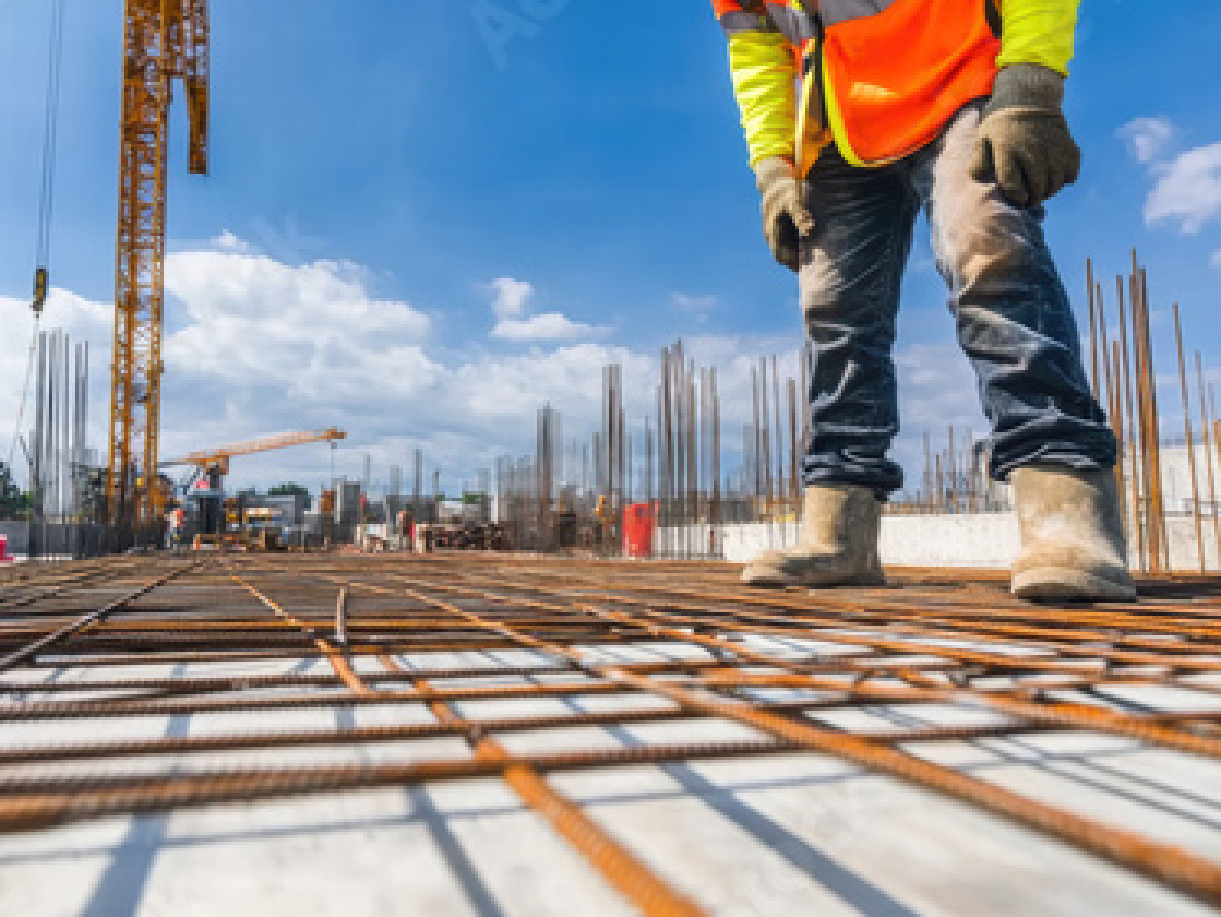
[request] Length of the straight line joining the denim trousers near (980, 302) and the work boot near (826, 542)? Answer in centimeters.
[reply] Around 59.1 cm
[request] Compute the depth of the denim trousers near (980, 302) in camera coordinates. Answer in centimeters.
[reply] Around 176.2 cm
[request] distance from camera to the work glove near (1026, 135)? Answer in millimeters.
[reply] Around 1676 mm
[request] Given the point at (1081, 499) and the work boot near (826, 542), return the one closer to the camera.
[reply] The point at (1081, 499)
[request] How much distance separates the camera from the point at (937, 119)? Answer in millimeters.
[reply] Around 1884 mm
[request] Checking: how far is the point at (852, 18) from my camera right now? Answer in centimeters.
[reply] Around 202.8 cm
